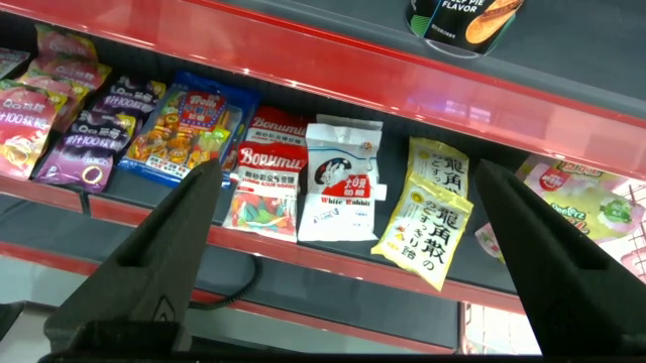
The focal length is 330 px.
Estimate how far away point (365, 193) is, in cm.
60.1
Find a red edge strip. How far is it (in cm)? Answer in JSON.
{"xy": [73, 265], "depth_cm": 89.3}
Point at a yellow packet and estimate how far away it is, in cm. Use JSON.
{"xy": [425, 230], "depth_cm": 60.5}
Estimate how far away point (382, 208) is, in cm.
63.0
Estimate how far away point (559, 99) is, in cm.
22.3
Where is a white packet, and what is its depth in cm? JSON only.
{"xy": [337, 220], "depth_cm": 58.3}
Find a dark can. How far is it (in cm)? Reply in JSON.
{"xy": [465, 24], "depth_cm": 20.0}
